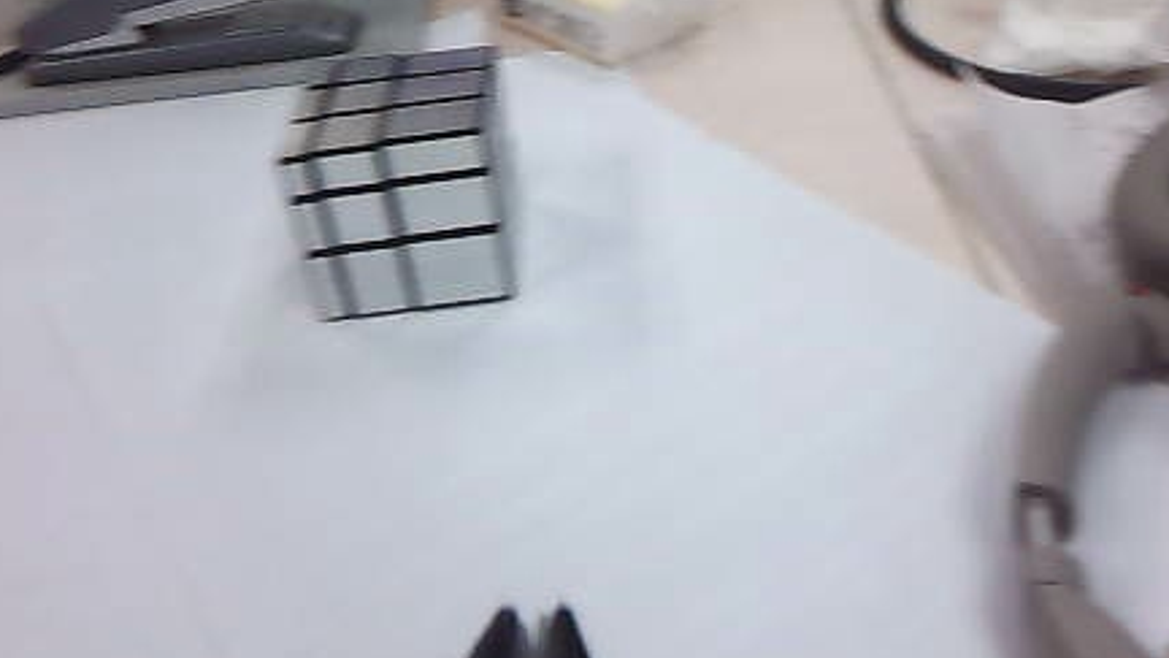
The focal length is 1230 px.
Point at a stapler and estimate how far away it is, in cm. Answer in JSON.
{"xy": [174, 6], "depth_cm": 50.7}
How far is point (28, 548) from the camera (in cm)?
30.2
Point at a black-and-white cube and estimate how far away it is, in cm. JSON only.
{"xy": [401, 188], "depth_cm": 34.4}
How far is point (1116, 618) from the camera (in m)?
0.254
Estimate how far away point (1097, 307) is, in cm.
30.8
